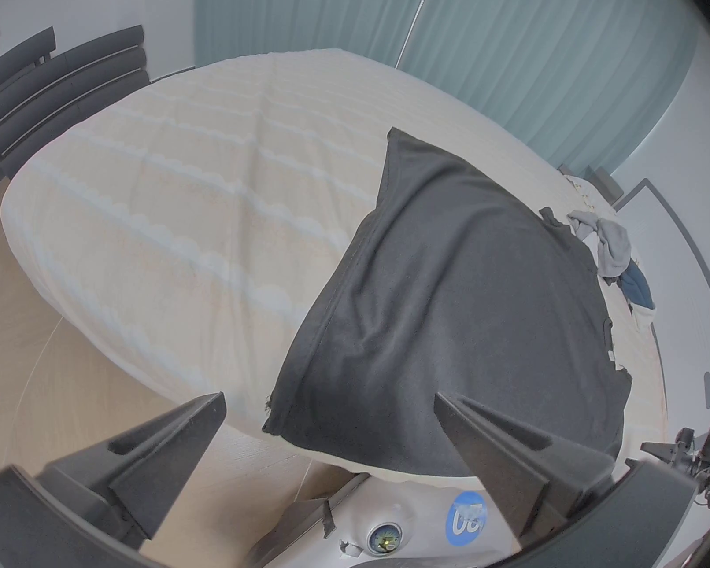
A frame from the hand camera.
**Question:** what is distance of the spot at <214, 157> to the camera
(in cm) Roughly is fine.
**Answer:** 19 centimetres

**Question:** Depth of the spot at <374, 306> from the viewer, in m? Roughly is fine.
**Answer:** 0.17 metres

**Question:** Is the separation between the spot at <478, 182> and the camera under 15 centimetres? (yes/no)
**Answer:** No

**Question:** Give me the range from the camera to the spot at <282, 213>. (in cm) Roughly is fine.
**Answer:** 19 centimetres

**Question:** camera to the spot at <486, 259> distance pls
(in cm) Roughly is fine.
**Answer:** 25 centimetres

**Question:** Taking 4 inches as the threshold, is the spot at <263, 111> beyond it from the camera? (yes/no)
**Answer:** Yes

